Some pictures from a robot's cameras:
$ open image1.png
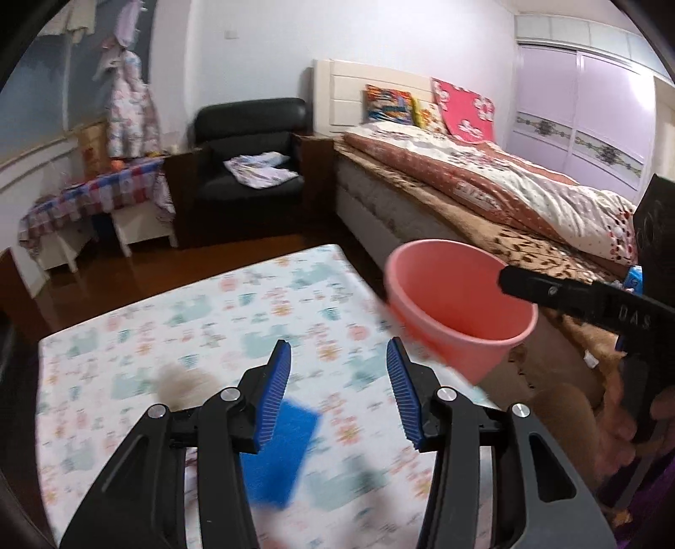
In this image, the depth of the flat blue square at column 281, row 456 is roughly 0.15 m.
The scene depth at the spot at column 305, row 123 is 1.57 m.
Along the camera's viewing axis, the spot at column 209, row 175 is 1.23 m out.
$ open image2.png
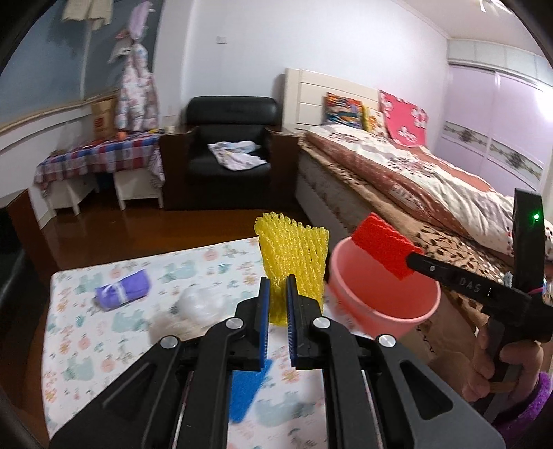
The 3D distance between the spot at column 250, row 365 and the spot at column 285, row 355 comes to 0.21 m.
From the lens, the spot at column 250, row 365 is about 0.07 m away.
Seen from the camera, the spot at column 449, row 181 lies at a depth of 0.55 m.
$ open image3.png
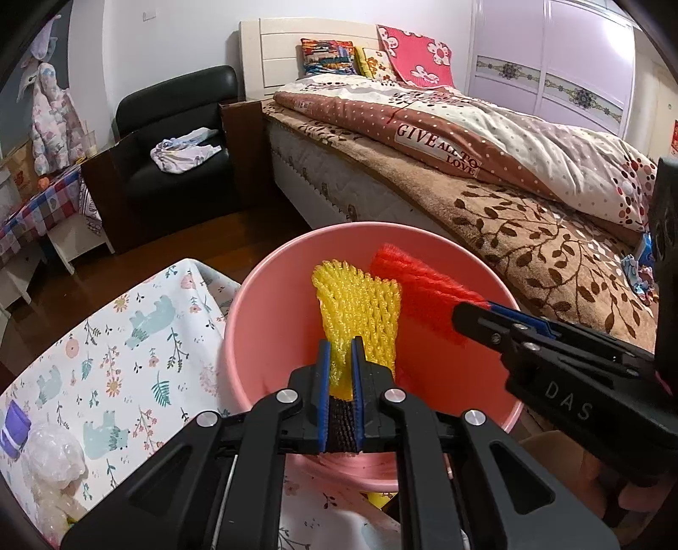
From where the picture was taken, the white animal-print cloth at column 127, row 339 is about 0.18 m away.
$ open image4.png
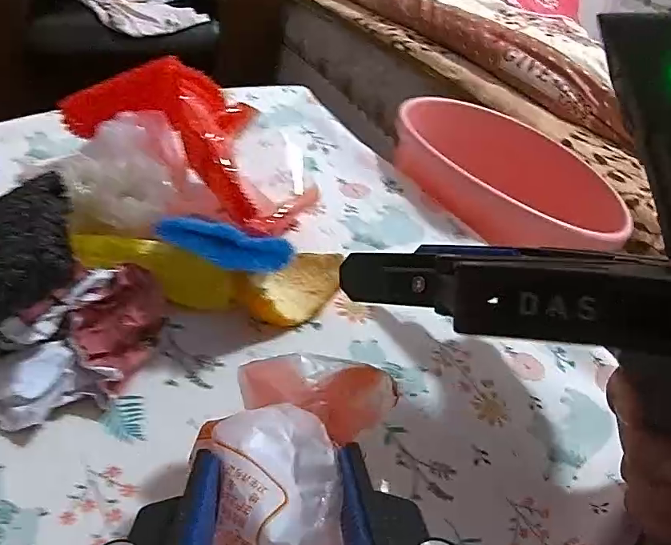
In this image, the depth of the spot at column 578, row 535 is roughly 0.17 m.
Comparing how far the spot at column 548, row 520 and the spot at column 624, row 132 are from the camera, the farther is the spot at column 624, row 132.
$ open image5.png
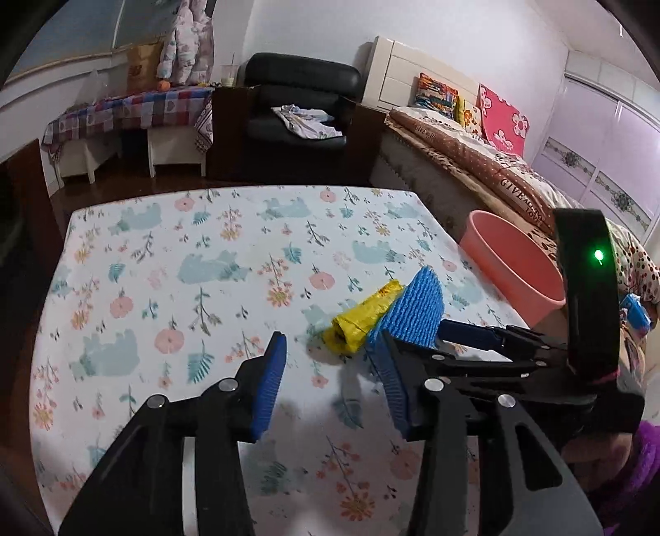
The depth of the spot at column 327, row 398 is 0.15 m.
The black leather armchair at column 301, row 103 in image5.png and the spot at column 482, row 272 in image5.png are 1.57 m apart.
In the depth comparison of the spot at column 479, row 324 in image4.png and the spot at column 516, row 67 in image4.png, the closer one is the spot at column 479, row 324 in image4.png.
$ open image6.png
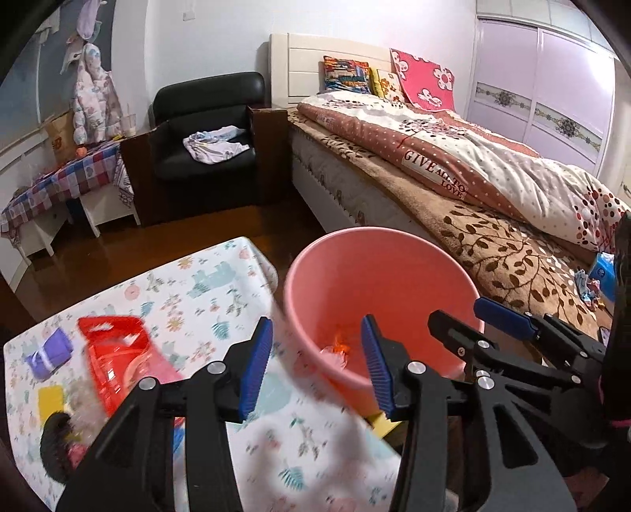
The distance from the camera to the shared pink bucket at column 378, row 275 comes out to 0.36 m.
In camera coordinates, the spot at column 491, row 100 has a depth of 1.74 m.
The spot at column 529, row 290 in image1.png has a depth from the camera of 0.12 m.
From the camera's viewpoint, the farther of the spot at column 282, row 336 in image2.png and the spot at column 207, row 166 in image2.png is the spot at column 207, row 166 in image2.png.
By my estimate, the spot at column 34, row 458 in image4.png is 0.15 m from the camera.
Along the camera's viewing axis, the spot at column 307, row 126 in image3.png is 0.70 m out.
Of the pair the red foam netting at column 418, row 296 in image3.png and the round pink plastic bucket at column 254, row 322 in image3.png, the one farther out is the round pink plastic bucket.
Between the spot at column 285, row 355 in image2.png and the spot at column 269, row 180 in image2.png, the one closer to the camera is the spot at column 285, row 355 in image2.png.
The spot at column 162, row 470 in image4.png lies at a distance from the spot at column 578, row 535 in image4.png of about 0.18 m.
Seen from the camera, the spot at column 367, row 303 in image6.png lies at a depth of 0.39 m.
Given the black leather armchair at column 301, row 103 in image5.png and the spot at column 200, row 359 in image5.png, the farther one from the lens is the black leather armchair at column 301, row 103 in image5.png.
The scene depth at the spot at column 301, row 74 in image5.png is 1.31 m.
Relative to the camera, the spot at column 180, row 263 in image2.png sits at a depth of 0.34 m.
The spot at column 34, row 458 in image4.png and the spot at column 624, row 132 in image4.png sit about 0.77 m from each other.
